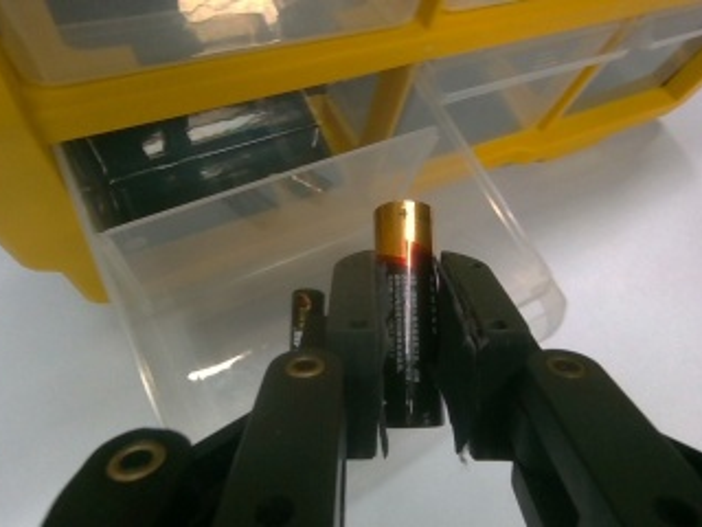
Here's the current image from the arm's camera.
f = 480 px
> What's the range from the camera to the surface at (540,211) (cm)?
About 28.9cm.
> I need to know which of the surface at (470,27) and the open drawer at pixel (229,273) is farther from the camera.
The open drawer at pixel (229,273), by depth.
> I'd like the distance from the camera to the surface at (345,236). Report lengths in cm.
Close to 24.4cm.
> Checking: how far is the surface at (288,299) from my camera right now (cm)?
23.5cm, roughly.
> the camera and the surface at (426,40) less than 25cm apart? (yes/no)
Yes
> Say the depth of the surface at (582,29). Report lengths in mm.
Maybe 201mm.
